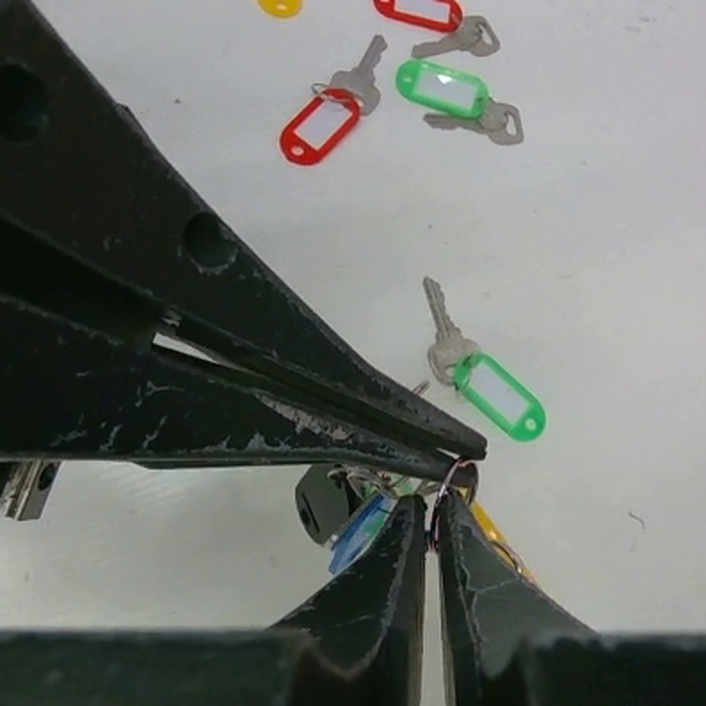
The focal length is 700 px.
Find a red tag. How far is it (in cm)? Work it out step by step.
Position in the image: (317, 132)
Endpoints: (302, 110), (337, 145)
Span in pixels = √((337 − 302)² + (145 − 110)²) = 49 px
Physical span ≈ 2.4 cm
Distance from the camera = focal length × physical span ÷ span in pixels = 700 × 2.4 ÷ 49 = 34.3 cm
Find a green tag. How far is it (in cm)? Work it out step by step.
Position in the image: (486, 383)
Endpoints: (462, 362), (540, 433)
Span in pixels = √((540 − 462)² + (433 − 362)²) = 105 px
Physical span ≈ 4.7 cm
Distance from the camera = focal length × physical span ÷ span in pixels = 700 × 4.7 ÷ 105 = 31.3 cm
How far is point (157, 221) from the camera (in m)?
0.093
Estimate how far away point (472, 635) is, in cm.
7.6
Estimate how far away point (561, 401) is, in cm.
31.8
